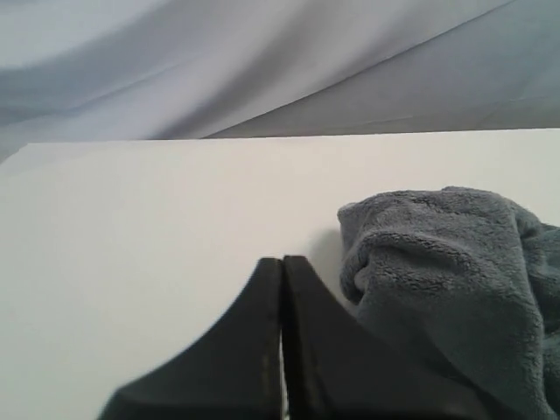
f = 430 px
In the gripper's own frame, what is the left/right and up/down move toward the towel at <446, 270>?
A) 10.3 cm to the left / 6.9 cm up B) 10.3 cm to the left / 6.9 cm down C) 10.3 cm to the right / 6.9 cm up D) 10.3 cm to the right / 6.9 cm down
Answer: D) 10.3 cm to the right / 6.9 cm down
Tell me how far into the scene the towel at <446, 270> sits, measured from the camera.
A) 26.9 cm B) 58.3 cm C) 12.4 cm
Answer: A) 26.9 cm
